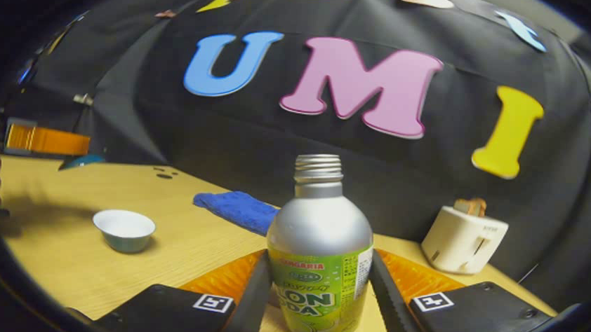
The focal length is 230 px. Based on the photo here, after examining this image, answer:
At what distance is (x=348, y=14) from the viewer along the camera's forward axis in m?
0.450

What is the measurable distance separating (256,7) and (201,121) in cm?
43.7

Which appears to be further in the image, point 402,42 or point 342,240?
point 402,42

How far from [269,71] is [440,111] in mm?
433

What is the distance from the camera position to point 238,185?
0.608 metres

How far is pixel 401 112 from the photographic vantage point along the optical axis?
449 millimetres

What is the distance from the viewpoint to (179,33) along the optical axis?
588 mm

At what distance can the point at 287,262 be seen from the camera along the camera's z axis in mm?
109

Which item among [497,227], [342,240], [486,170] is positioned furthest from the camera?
[486,170]

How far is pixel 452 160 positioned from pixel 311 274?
1.579ft

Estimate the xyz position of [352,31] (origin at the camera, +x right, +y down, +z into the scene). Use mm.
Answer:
(130, -390, 455)

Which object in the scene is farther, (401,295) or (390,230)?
(390,230)

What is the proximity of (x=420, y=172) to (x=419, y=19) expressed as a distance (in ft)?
1.527

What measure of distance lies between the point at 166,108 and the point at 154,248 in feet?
1.936

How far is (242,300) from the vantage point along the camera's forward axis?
81mm

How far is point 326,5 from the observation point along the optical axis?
463 mm

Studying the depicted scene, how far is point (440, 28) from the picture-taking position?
380 millimetres

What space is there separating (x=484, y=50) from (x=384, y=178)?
19.54 inches

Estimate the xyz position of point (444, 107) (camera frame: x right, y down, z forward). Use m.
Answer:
(0.337, -0.157, 0.413)

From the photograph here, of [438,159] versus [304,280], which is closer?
[304,280]

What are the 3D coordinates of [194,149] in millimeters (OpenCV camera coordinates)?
(-312, -58, 634)

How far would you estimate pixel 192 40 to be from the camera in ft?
1.882

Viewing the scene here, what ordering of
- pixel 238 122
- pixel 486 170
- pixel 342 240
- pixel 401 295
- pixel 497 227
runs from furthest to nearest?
pixel 238 122
pixel 486 170
pixel 497 227
pixel 342 240
pixel 401 295
